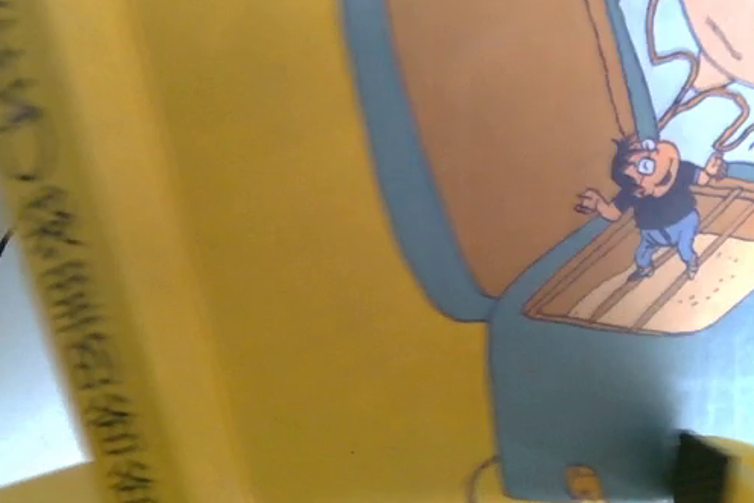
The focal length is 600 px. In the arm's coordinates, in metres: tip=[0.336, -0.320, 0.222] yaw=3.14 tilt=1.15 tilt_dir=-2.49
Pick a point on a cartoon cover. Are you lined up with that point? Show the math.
Cartoon cover: pixel (403, 259)
Spot straight below the gripper: (445, 462)
Error right in the image ≈ -0.023 m
Error up in the image ≈ 0.029 m
Image right, in the arm's axes = (cos(yaw), sin(yaw)) = (cos(3.14), sin(3.14)) = (-1.000, 0.002)
Image up, in the arm's axes = (-sin(yaw), cos(yaw)) = (-0.002, -1.000)
Move = error right × image right + error up × image up = -0.023 × (-1.000, 0.002) + 0.029 × (-0.002, -1.000) = (0.023, -0.029) m
Target = tip + move = (0.336, -0.320) + (0.023, -0.029) = (0.359, -0.349) m
Length of the move = √(0.023² + (-0.029)²) = 0.037 m
Lined up (within 0.02 m)? 0.037 ≥ 0.02, so no
